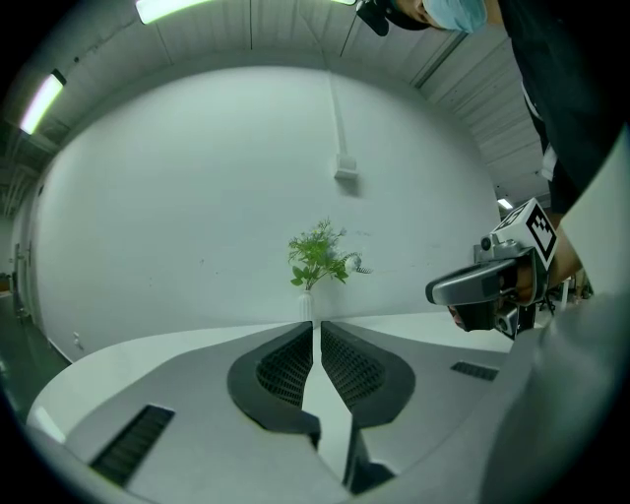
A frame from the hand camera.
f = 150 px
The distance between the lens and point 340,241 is 56 cm.
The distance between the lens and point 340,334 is 8 cm.
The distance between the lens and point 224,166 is 48 cm.
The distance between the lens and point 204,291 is 44 cm.
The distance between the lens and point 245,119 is 50 cm.
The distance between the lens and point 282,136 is 53 cm.
